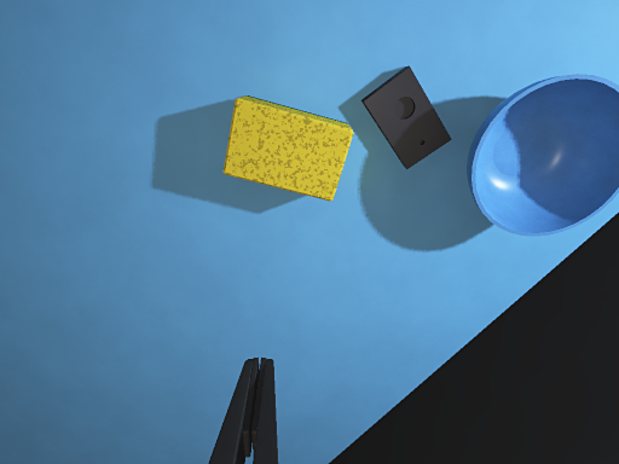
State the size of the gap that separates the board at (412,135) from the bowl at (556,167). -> 1.7 cm
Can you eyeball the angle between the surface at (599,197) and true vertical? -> 9°
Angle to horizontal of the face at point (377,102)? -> 1°
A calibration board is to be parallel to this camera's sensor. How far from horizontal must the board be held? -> 24°
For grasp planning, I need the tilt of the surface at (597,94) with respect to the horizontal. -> 73°
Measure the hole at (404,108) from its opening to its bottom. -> 0.5 cm
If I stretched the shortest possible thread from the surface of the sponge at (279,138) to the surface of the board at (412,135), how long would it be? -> 1.9 cm
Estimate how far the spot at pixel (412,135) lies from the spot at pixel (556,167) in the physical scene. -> 13.5 cm
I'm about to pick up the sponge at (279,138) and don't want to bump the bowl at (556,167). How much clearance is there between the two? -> 9.2 cm
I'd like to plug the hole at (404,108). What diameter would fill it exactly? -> 1.8 cm
